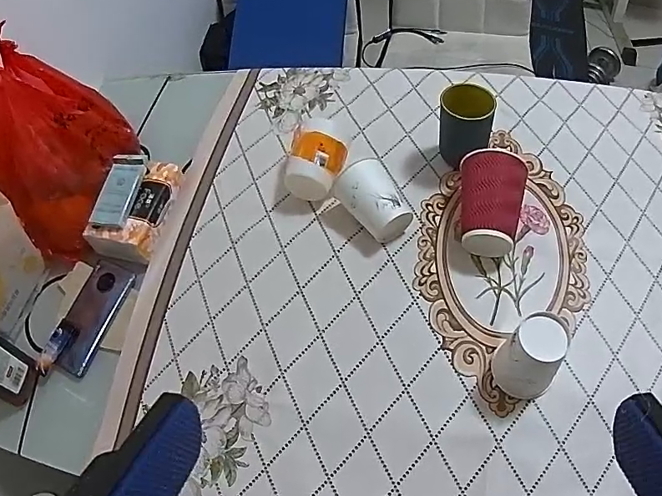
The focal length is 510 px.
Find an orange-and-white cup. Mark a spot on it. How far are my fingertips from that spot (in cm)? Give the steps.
Where the fingertips would meet: pixel (403, 381), depth ≈ 13.1 cm
Orange-and-white cup: pixel (319, 149), depth ≈ 65.0 cm
Ahead = object depth − fingertip depth = 65.0 − 13.1 = 51.9 cm
Right of the fingertips ≈ -11.0 cm
Down from the fingertips ≈ -16.4 cm
Total distance = √(ahead² + right² + down²) = √(51.9² + (-11.0)² + (-16.4)²) = 55.5 cm
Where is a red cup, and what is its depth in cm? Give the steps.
Pixel: (491, 172)
Edge pixels: (494, 148), (494, 257)
Size in the image = 257 − 148 = 109 px
Physical size ≈ 13.5 cm
Depth = focal length × physical size / size in the image = 510 × 13.5 / 109 = 63.2 cm
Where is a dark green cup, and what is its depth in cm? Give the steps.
Pixel: (467, 103)
Edge pixels: (466, 155), (468, 83)
Size in the image = √((468 − 466)² + (155 − 83)²) = 72 px
Physical size ≈ 9.8 cm
Depth = focal length × physical size / size in the image = 510 × 9.8 / 72 = 69.4 cm
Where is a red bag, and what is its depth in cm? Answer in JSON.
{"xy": [46, 138], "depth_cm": 56.8}
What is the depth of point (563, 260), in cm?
63.7
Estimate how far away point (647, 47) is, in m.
2.159
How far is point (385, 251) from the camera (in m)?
0.646
